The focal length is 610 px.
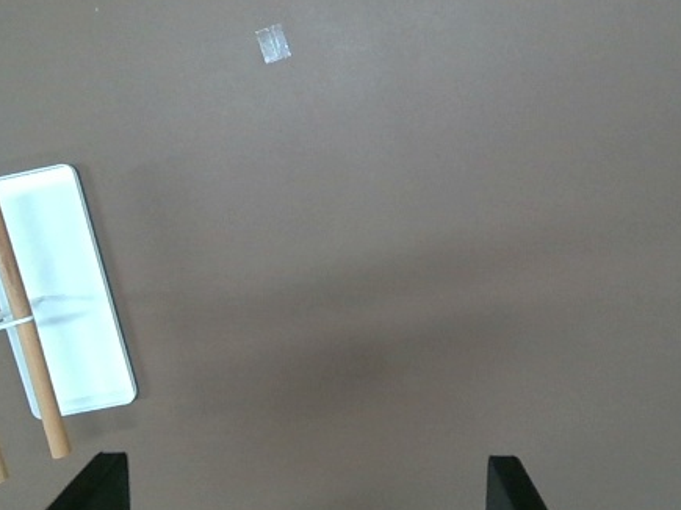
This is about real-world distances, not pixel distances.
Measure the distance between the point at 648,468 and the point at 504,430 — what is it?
0.153m

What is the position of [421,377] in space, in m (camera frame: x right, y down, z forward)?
(0.080, 0.120, 0.597)

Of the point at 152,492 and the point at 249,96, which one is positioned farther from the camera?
the point at 152,492

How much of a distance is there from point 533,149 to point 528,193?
0.133 feet

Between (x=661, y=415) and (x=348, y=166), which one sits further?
(x=661, y=415)

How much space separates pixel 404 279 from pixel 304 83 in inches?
8.05

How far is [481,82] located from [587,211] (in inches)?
6.21

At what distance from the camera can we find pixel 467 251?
0.573 metres

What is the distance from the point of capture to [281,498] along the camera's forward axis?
0.624 m

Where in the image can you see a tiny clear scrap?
(273, 44)

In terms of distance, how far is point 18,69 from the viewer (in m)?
0.552

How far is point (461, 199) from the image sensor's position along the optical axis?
0.565 metres

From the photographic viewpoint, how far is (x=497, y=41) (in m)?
0.538

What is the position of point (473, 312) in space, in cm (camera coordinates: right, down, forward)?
(12.8, 5.5, 58.4)

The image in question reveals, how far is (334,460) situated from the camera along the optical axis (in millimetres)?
615

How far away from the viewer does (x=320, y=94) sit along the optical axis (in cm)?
55.0

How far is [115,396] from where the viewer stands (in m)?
0.600
